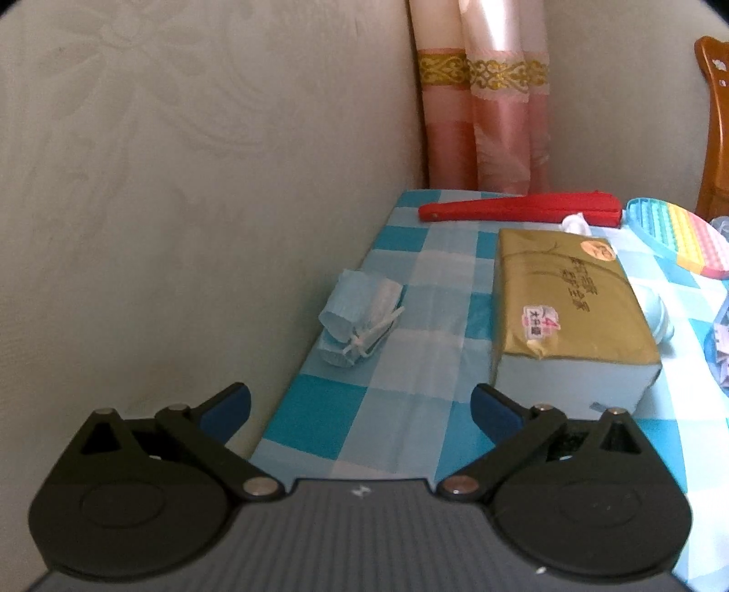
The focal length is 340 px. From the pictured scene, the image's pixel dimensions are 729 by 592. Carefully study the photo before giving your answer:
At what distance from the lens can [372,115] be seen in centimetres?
33.1

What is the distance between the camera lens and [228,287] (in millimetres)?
167

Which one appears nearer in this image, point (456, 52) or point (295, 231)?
point (295, 231)

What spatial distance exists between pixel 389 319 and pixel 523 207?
0.26m

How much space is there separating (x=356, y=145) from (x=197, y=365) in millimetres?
250

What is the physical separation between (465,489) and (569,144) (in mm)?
1178

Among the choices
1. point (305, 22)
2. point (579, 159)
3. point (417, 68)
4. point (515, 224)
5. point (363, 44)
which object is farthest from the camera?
point (579, 159)

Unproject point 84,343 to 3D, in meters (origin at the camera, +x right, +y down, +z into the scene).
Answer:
(-0.099, 0.014, 0.091)

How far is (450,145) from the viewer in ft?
1.80

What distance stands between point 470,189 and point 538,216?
24.4 cm

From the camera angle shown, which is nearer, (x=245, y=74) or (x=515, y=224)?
(x=245, y=74)

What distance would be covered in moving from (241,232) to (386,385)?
0.435ft

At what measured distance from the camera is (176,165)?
0.398ft

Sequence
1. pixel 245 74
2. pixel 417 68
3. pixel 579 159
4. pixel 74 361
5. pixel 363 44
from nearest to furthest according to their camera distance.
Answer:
pixel 74 361
pixel 245 74
pixel 363 44
pixel 417 68
pixel 579 159

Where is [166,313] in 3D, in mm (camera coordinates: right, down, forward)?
(-84, 4, 130)

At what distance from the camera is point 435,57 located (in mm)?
450

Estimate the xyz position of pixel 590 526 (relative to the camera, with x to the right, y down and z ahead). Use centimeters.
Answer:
(4.0, 3.9, 4.0)

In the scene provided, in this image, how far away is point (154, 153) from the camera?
108 millimetres

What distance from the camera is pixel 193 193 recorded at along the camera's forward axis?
135 mm

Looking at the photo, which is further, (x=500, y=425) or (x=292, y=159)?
(x=292, y=159)

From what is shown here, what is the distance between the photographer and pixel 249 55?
143 mm

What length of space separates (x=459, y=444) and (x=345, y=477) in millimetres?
68

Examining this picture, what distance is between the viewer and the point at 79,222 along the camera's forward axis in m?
0.08
